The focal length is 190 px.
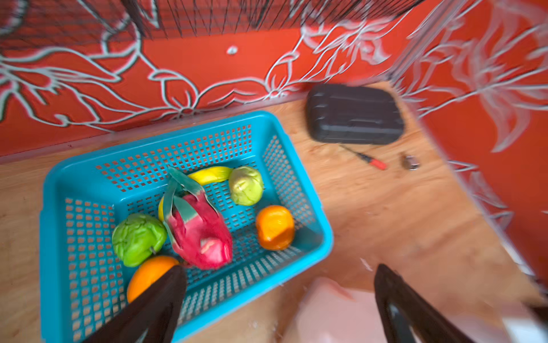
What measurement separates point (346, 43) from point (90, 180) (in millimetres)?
599

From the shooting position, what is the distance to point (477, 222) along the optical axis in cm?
49.3

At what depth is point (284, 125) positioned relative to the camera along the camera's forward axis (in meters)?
0.501

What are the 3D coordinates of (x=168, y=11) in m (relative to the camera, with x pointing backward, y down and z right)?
(-0.291, -0.218, -0.167)

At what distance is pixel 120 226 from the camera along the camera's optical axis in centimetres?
29.2

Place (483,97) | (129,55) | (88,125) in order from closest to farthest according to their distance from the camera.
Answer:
(129,55)
(88,125)
(483,97)

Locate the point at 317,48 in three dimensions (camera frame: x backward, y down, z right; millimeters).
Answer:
(-471, -267, 97)

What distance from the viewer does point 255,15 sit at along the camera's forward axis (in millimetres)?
349

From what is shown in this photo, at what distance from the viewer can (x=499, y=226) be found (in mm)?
546

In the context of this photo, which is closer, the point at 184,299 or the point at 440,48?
the point at 184,299

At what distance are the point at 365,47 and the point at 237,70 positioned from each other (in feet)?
1.214

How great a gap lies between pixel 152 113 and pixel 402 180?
62.6cm

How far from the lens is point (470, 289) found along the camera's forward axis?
1.375ft

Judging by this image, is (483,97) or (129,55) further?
(483,97)

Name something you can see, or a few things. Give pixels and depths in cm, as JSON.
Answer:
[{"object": "teal basket", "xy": [53, 237], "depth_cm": 23.6}, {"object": "banana", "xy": [210, 175], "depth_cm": 37.9}, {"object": "dragon fruit", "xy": [198, 231], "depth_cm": 28.5}]

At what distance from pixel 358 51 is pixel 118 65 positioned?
1.831ft

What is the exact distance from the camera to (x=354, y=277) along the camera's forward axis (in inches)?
15.18

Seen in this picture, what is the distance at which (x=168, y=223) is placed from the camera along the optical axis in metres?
0.295
